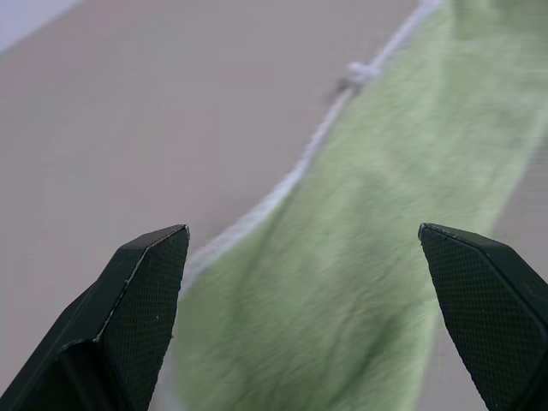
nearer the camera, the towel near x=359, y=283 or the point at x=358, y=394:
The point at x=358, y=394
